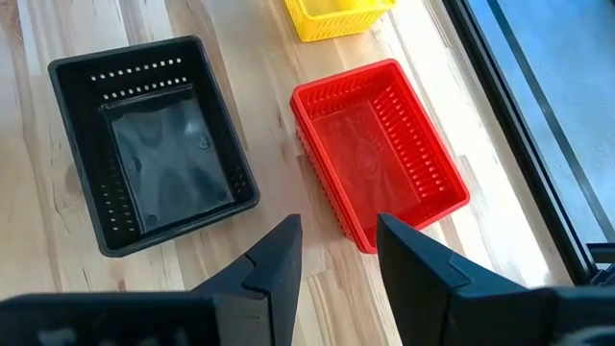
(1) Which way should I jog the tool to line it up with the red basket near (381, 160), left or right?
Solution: Right
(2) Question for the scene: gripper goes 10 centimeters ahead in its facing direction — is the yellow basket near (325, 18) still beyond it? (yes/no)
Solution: Yes
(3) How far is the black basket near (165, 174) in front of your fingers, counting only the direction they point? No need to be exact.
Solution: 17 centimeters
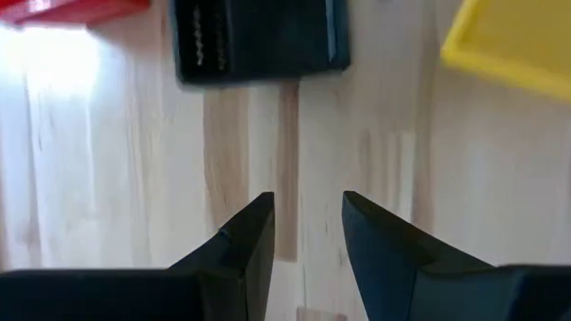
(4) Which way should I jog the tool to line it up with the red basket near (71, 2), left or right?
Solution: Left
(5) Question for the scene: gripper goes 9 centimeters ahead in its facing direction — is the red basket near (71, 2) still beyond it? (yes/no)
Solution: Yes
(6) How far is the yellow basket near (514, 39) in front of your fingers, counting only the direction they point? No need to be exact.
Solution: 12 centimeters
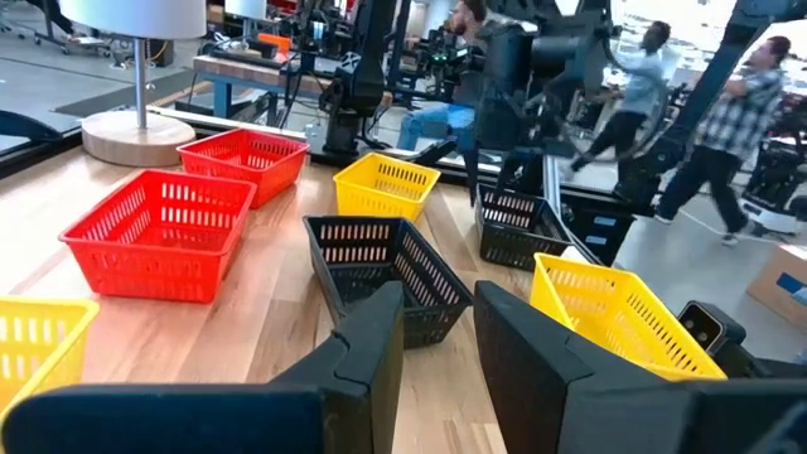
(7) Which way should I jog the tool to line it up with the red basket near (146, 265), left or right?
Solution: Left
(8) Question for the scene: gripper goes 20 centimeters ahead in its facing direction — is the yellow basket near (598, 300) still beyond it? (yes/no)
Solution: Yes
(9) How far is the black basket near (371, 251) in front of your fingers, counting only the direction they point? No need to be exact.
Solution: 32 centimeters
